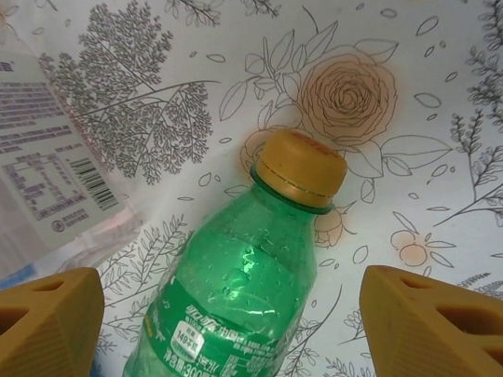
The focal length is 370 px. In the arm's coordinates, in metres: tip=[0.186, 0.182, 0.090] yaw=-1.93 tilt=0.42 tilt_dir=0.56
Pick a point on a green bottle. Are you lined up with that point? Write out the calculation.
Green bottle: at (248, 274)
Where the gripper would land: (264, 235)
Error right in the image ~ -0.004 m
Error up in the image ~ -0.012 m
Image right, in the arm's axes = (cos(yaw), sin(yaw)) = (cos(-1.93), sin(-1.93)) = (-0.352, -0.936)
Image up, in the arm's axes = (-sin(yaw), cos(yaw)) = (0.936, -0.352)
Move = error right * image right + error up * image up = -0.004 * (-0.352, -0.936) + (-0.012) * (0.936, -0.352) = (-0.010, 0.008) m
New position = tip + move = (0.186, 0.182) + (-0.010, 0.008) = (0.176, 0.190) m
Distance to move = sqrt((-0.010)**2 + 0.008**2) = 0.013 m
Lined up (within 0.02 m)? 0.013 < 0.02, so yes
